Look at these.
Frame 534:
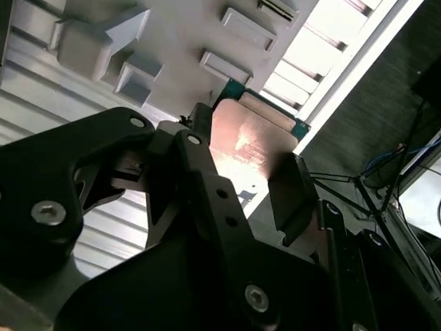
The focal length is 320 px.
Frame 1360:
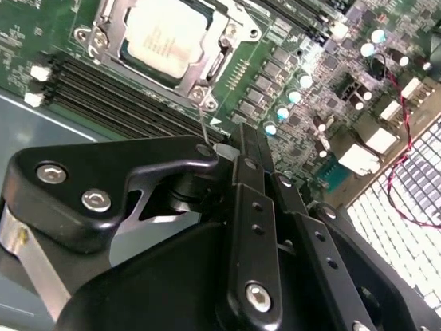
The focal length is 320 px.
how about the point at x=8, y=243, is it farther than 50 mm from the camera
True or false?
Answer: True.
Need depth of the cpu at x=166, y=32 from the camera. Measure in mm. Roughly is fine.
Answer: Approx. 190 mm.
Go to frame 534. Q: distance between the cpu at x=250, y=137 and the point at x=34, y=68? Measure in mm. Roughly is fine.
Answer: Approx. 322 mm.
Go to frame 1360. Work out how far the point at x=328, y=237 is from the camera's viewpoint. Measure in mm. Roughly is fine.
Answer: Approx. 94 mm.
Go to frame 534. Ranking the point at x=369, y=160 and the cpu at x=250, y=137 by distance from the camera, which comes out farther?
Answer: The point at x=369, y=160.
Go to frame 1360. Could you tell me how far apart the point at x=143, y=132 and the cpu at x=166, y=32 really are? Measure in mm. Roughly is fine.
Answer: Approx. 76 mm.
